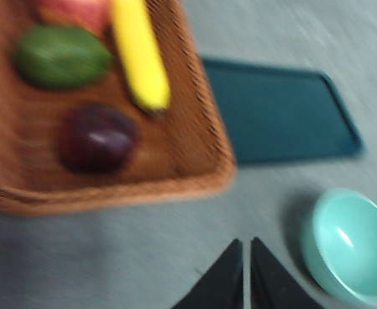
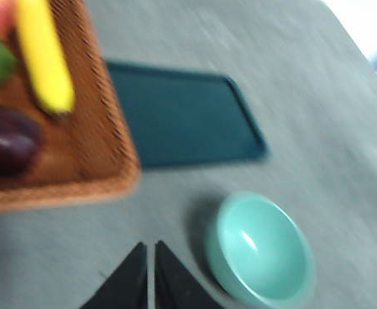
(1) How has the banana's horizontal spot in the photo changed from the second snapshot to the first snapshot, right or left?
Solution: right
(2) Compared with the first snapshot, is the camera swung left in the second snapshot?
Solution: no
